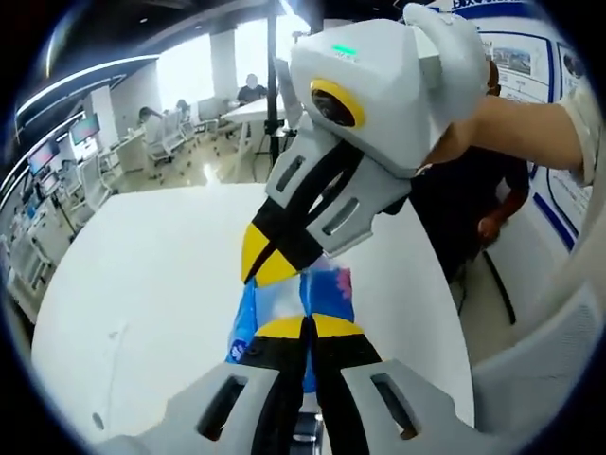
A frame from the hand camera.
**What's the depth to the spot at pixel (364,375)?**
5.0cm

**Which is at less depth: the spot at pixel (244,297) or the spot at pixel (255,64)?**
the spot at pixel (244,297)

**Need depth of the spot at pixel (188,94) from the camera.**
326.8cm

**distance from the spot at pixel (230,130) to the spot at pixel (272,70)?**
262.3cm

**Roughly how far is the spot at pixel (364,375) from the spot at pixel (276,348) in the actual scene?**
3.9cm

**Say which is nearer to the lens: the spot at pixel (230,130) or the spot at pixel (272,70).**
the spot at pixel (272,70)

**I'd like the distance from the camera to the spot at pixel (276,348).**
7.2cm

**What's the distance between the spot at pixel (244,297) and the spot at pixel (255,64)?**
456.2cm

